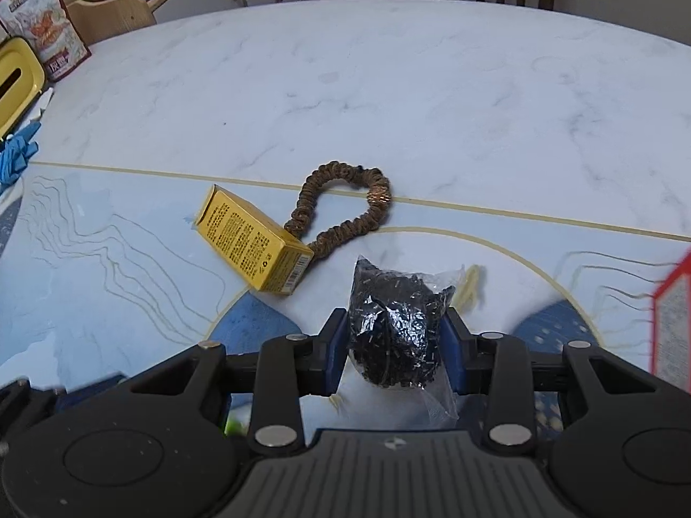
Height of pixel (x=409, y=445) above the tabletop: 14.3 cm
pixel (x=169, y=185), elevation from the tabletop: 0.0 cm
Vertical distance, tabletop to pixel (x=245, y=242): 3.4 cm
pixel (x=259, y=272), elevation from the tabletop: 3.0 cm
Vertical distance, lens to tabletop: 20.7 cm
